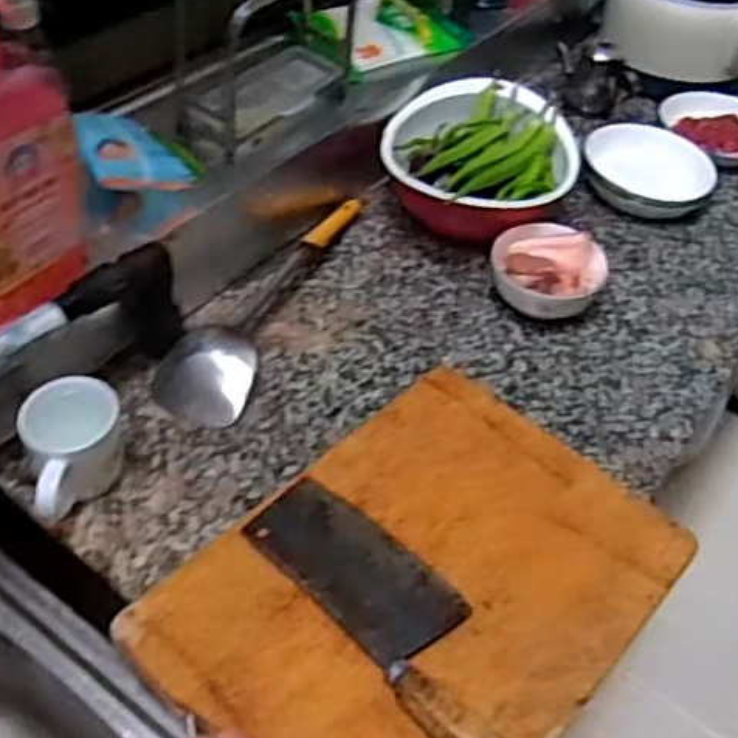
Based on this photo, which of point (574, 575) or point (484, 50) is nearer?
point (574, 575)

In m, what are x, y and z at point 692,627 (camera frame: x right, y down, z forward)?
(0.592, 0.470, 1.661)

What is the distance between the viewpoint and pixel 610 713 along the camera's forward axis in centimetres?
154.5

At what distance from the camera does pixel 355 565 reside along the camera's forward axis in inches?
28.46

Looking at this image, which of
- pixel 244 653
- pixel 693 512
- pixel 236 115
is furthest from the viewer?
pixel 693 512

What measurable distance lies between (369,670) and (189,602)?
0.15 metres

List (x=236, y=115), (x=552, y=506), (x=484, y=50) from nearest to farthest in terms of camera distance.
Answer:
(x=552, y=506) < (x=236, y=115) < (x=484, y=50)

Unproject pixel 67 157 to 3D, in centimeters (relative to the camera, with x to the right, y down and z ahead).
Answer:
(-23.7, -16.7, 70.1)

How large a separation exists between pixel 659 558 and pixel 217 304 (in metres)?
0.51

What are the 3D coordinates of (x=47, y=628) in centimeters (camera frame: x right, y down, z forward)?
(-24.7, 19.8, 72.0)

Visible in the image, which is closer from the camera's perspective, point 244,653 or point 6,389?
point 244,653

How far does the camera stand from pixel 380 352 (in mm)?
925

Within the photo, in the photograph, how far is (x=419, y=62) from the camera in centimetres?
109.9

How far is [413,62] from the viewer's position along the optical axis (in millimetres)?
1097

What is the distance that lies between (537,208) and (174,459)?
489mm

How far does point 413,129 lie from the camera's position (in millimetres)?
1098

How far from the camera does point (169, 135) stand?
94.0 cm

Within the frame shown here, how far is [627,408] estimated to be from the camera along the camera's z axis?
892 millimetres

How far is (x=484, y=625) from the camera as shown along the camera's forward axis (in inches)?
27.84

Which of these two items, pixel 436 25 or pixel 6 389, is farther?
pixel 436 25

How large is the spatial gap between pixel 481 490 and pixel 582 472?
0.317ft

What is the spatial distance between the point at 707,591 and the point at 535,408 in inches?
39.18

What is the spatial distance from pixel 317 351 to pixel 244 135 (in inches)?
9.35
